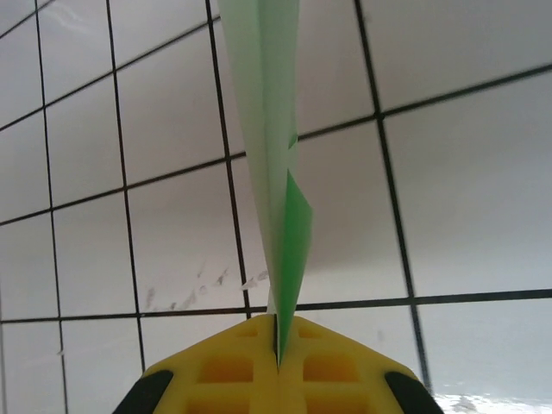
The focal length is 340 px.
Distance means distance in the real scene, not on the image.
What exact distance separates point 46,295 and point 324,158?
11.40 inches

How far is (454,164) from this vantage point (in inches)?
6.66

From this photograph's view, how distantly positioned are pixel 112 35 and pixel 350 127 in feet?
0.743

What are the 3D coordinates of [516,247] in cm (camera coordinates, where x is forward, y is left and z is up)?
(15.7, -11.2, -1.8)

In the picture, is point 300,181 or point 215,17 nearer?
point 300,181

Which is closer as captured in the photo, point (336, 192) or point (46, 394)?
point (336, 192)

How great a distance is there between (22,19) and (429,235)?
0.431 m

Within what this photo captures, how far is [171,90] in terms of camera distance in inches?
9.98

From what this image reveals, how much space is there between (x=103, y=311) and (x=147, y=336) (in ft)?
0.165

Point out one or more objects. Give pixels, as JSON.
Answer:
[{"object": "pale green paper", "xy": [269, 129]}]

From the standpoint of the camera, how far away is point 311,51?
205 millimetres

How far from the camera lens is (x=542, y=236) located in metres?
0.152

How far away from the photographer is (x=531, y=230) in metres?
0.154

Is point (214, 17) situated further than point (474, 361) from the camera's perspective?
Yes

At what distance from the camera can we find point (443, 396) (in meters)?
0.168

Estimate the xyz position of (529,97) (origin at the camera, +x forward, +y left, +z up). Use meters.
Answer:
(0.156, -0.118, 0.052)

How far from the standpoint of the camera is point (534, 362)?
5.99 inches

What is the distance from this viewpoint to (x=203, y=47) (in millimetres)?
241
